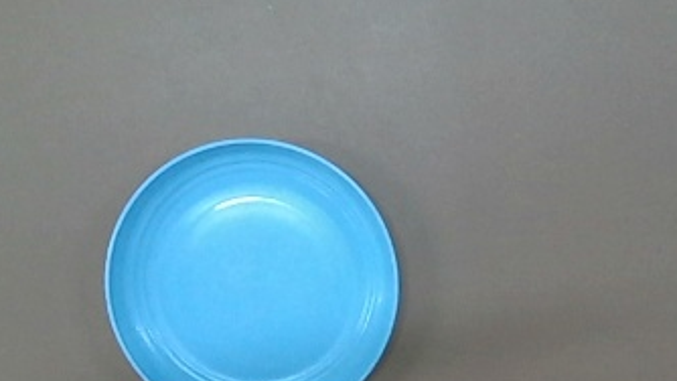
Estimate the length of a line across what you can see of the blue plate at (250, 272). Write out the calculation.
Physical size ~ 19.7 cm
Edge pixels: (106, 284), (398, 284)
Apparent size = 398 - 106 = 292 px
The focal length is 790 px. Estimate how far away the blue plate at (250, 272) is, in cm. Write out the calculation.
Depth = focal length * physical size / apparent size = 790 * 19.7 / 292 = 53.3 cm
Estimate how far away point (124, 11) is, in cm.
52.7
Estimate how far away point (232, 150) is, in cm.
52.3
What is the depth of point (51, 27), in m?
0.529
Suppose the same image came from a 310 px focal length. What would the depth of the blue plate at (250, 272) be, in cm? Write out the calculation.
Depth = focal length * physical size / apparent size = 310 * 19.7 / 292 = 20.9 cm
